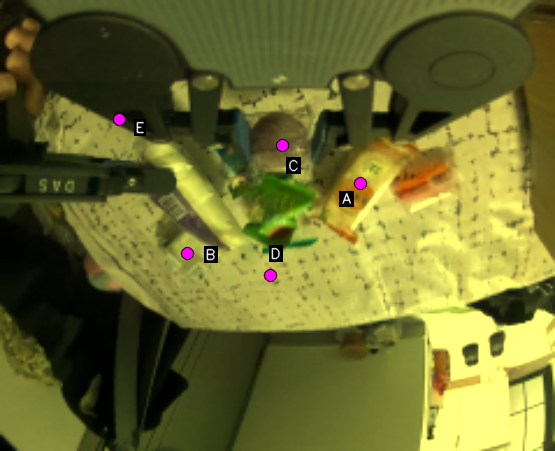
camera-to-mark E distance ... 7.2 centimetres
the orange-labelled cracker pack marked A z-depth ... 19.1 centimetres
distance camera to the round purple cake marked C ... 13.5 centimetres
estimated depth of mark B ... 29.2 centimetres
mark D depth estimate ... 31.5 centimetres
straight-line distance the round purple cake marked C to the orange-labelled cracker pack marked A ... 8.4 centimetres
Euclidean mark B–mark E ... 23.9 centimetres
